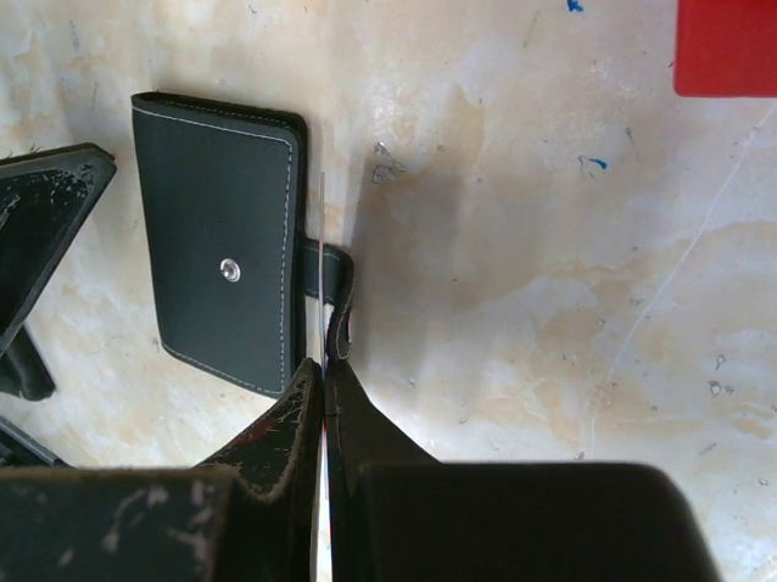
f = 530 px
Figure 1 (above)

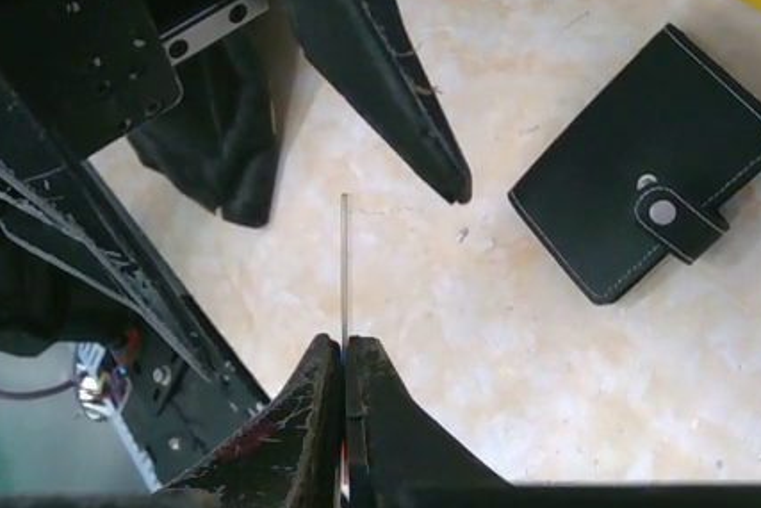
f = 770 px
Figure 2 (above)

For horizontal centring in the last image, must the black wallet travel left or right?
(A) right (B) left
(B)
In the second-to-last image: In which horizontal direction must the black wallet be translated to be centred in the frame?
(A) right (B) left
(A)
